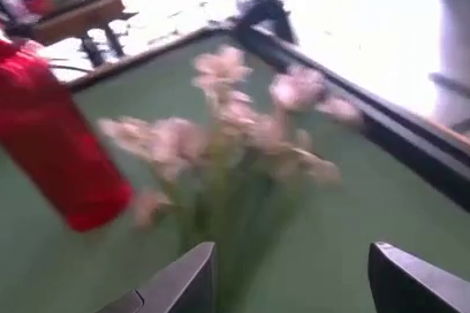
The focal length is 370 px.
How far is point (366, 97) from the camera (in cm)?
25.8
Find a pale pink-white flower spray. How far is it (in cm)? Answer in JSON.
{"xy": [244, 121], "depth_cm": 22.8}
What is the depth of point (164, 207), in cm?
24.3
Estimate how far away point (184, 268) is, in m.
0.085
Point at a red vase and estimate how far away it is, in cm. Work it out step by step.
Position in the image: (45, 121)
Opposite edges: (3, 147), (68, 90)
Size in pixels = sqrt((68 - 3)^2 + (147 - 90)^2) = 86 px
Actual size: about 4.9 cm
Depth = focal length * actual size / size in pixels = 370 * 4.9 / 86 = 21.1 cm
